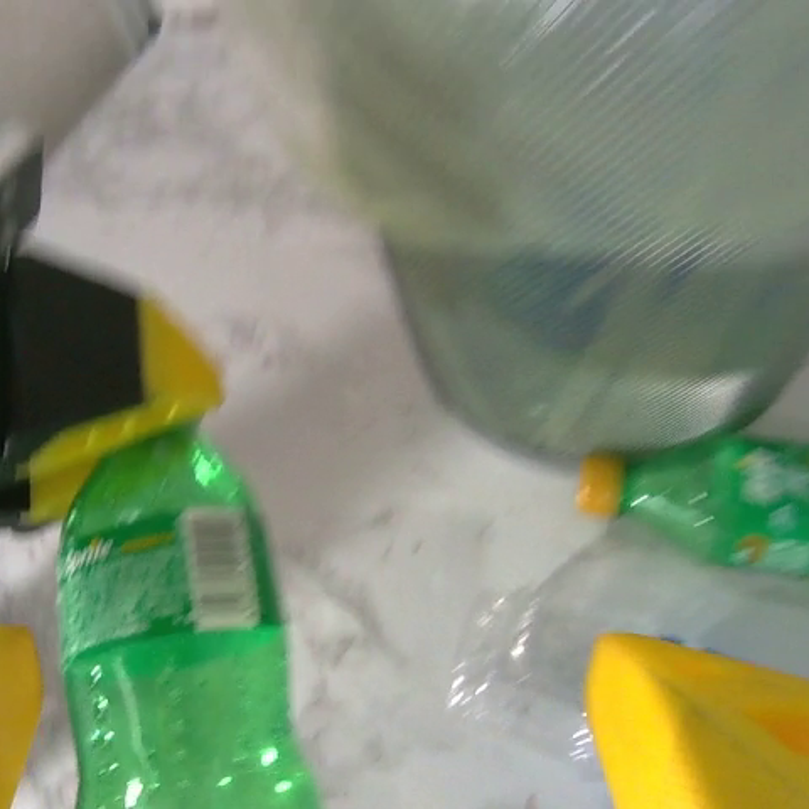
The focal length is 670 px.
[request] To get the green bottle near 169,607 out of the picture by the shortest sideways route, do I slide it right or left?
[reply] Left.
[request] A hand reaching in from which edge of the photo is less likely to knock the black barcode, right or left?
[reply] Right.
